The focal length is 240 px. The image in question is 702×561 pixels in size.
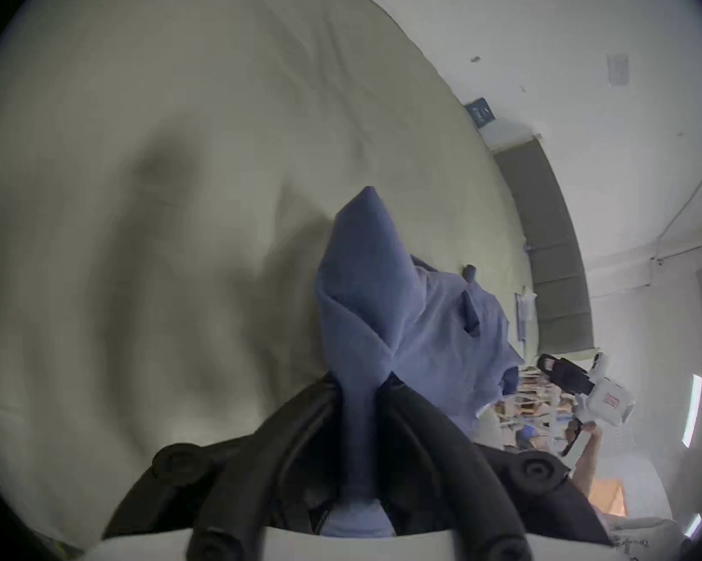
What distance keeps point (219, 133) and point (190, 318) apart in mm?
102

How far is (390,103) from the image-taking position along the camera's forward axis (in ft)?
0.873

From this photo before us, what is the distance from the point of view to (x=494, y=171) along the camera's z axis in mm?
875

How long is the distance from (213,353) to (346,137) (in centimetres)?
19.2

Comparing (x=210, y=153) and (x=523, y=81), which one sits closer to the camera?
(x=210, y=153)

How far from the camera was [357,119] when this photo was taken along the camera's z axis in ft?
0.674

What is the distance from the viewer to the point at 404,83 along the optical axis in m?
0.335

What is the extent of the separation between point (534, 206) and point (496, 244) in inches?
26.75

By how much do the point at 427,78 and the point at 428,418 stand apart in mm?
770

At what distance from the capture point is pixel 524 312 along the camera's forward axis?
2.478ft

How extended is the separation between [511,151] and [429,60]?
69.4cm

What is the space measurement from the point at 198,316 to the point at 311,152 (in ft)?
0.428

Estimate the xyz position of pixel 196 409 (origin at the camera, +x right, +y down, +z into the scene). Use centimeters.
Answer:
(-7.2, 6.0, 8.7)

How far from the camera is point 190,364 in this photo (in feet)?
0.296

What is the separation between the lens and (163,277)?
0.287 ft

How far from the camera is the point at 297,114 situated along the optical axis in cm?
15.1

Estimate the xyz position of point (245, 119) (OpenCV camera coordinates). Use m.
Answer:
(-0.068, -0.100, 0.121)

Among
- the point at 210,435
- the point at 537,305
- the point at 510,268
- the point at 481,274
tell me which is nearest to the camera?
the point at 210,435

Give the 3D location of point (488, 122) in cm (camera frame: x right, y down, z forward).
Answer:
(73.5, -84.6, 97.3)

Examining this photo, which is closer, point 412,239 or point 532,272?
point 412,239

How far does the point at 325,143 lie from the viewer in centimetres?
16.8

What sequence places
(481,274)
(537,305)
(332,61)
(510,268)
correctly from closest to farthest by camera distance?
(332,61), (481,274), (510,268), (537,305)
